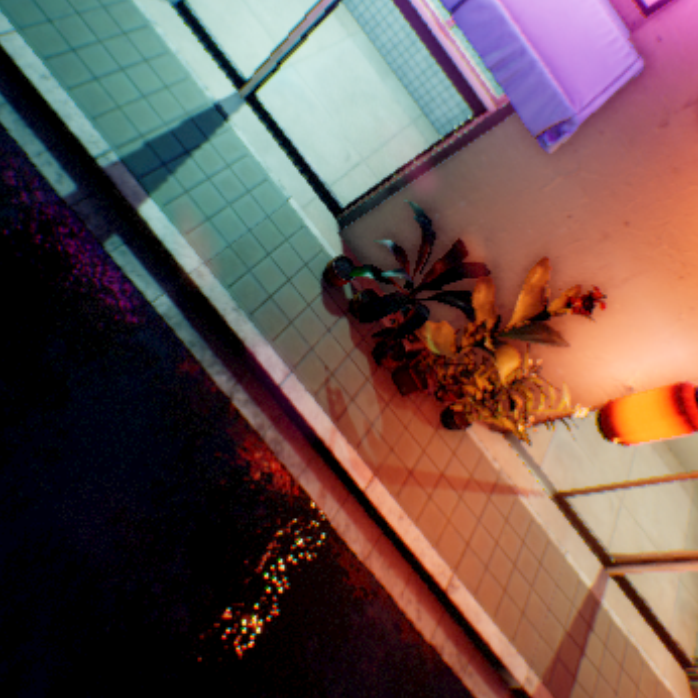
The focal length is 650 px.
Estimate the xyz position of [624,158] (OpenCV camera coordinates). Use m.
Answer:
(2.36, -1.65, 5.32)

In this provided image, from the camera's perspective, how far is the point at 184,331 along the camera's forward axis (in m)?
6.17

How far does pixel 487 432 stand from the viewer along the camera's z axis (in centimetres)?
817

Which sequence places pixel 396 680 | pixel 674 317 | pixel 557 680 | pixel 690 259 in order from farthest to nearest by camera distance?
pixel 557 680 > pixel 396 680 > pixel 674 317 > pixel 690 259

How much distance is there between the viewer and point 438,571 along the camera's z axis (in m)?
7.06

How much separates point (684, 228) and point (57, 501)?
219 inches

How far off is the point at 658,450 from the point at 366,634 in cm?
640

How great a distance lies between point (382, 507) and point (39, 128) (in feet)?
16.2

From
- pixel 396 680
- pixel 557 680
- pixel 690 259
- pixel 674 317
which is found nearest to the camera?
pixel 690 259

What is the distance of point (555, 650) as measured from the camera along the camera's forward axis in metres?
7.83

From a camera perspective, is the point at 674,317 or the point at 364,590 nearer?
the point at 674,317

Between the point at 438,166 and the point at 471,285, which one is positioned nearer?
the point at 438,166

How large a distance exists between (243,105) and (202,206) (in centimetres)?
156

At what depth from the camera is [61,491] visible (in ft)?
17.0

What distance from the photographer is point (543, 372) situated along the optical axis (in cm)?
722

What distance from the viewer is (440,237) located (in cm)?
681

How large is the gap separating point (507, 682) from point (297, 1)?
28.4 feet

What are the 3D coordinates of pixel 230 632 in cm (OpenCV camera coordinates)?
(-97, 229, 576)

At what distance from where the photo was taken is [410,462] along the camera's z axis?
285 inches

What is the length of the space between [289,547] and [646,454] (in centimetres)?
660

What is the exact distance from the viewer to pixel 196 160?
21.4 feet

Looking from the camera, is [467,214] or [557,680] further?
[557,680]

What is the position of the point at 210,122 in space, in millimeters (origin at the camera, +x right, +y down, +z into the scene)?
(-1511, -2500, 6786)
